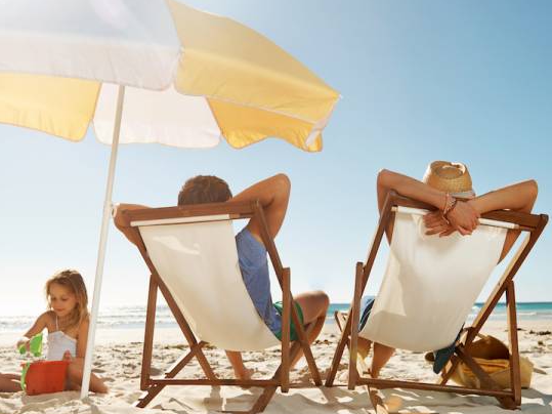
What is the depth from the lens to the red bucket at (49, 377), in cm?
357.6
